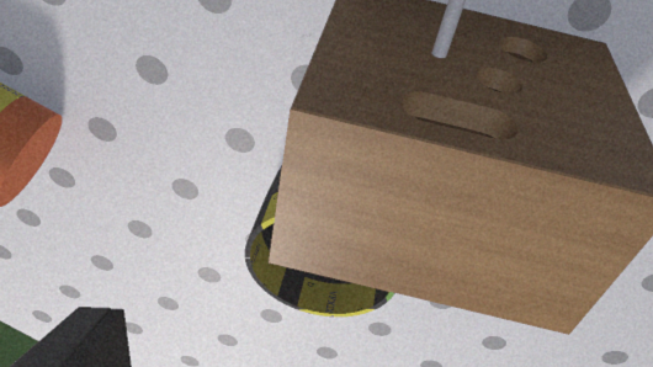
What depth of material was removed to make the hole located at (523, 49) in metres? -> approximately 0.006 m
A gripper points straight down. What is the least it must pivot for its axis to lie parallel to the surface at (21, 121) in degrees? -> approximately 6°
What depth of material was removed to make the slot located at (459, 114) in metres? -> approximately 0.008 m
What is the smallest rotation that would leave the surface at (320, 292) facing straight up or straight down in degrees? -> approximately 89°
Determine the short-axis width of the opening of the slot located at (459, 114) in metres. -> approximately 0.013 m
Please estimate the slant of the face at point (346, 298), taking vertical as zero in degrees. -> approximately 0°
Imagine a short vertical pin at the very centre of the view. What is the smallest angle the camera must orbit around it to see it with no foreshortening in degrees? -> approximately 48°
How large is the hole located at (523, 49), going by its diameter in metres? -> approximately 0.016 m
